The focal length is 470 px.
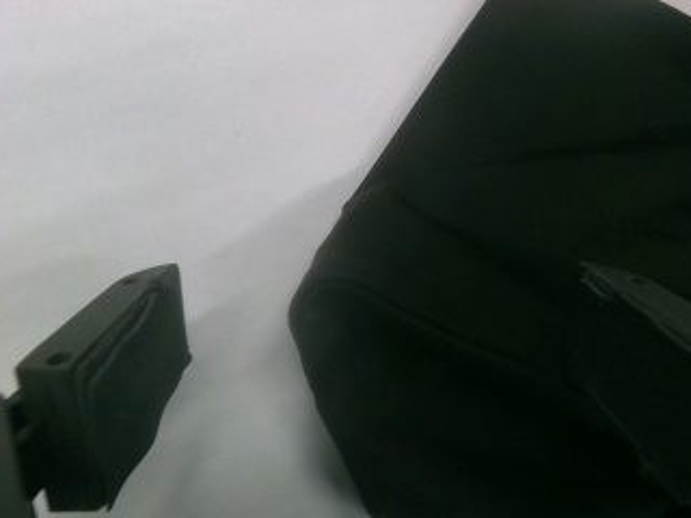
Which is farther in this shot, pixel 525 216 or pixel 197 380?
pixel 525 216

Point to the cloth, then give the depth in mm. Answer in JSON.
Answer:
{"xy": [564, 162], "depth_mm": 186}

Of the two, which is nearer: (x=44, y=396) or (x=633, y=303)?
(x=44, y=396)

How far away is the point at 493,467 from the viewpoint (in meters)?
0.117

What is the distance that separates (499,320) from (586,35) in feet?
0.471

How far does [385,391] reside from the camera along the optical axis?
11.6 cm

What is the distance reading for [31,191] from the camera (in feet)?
0.388

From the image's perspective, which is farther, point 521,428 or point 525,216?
point 525,216

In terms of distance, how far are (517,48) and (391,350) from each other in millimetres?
141

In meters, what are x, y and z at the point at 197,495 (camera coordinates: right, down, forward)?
(-0.034, 0.055, 0.107)

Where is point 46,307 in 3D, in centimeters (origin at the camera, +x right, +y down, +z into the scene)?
(-7.3, 1.2, 11.1)

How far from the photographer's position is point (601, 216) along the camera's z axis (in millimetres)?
183

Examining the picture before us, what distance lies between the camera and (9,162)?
0.391 ft

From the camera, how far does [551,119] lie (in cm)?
18.9

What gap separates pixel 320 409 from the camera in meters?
0.112

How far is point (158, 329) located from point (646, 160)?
20.4cm

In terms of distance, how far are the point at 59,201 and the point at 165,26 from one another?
67mm

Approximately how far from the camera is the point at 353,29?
0.550 ft
